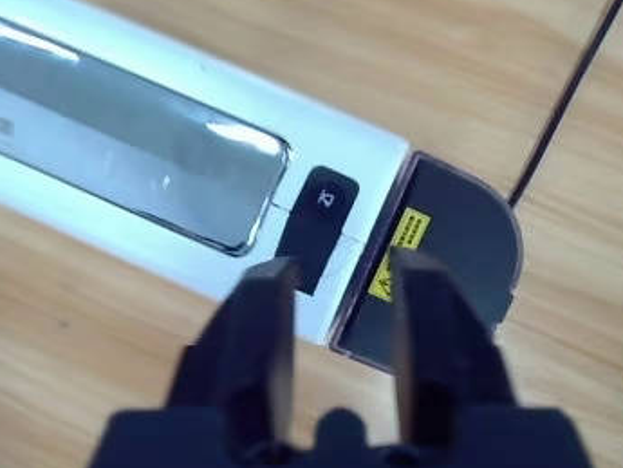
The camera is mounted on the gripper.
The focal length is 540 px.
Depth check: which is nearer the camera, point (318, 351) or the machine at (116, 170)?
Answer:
the machine at (116, 170)
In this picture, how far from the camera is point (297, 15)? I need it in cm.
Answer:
43.8 cm
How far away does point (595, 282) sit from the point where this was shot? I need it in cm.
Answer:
40.0 cm
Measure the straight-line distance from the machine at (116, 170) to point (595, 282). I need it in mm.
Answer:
351 mm
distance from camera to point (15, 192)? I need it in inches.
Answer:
9.5 in
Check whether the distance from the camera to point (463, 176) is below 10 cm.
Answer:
nope
